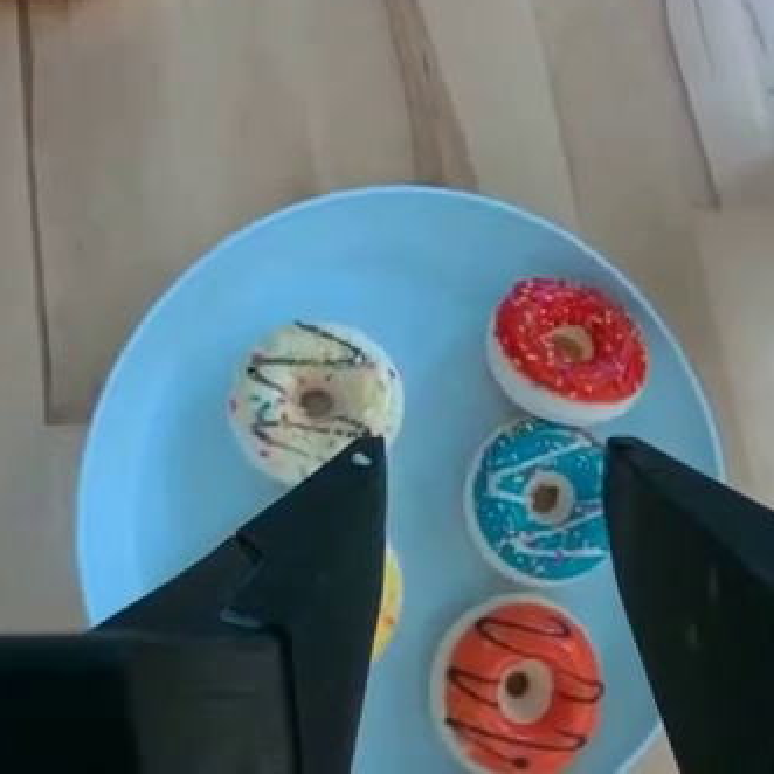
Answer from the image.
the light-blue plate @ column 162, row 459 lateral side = Left
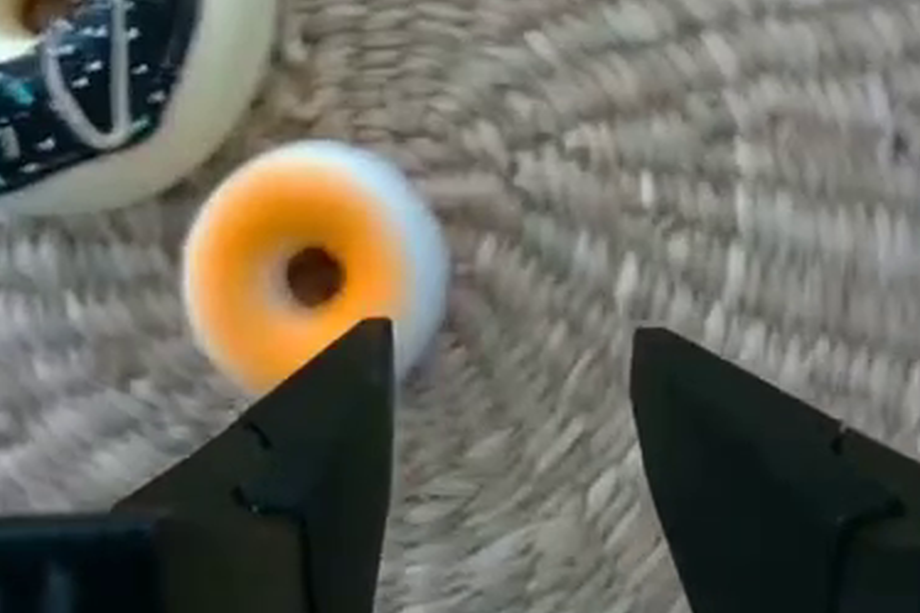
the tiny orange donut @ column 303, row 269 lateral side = Left
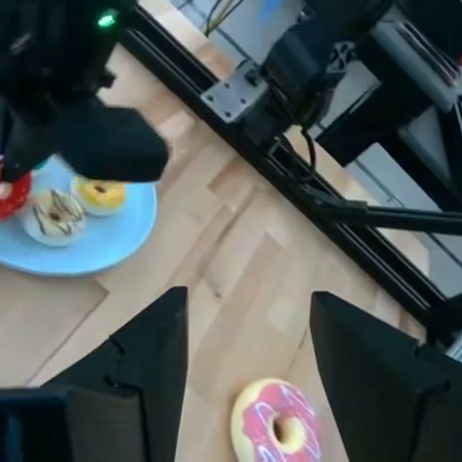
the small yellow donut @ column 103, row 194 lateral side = Left
